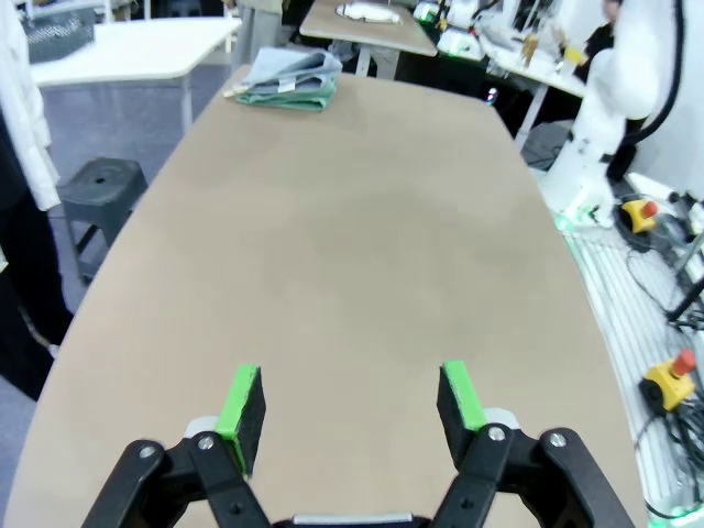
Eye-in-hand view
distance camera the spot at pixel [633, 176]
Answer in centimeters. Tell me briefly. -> Along the camera's viewing axis, the spot at pixel [633, 176] is 102.9 cm out.
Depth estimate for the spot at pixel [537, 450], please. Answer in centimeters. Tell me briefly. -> The distance from the camera to the spot at pixel [537, 450] is 9.0 cm.
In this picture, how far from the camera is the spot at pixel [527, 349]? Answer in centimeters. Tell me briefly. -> The camera sees the spot at pixel [527, 349] at a depth of 40.0 cm.
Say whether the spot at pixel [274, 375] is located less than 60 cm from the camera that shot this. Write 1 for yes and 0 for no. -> 1
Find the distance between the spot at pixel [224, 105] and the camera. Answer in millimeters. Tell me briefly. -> From the lens, the spot at pixel [224, 105] is about 670 mm away.
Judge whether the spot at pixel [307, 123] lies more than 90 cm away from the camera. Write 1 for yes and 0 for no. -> 0
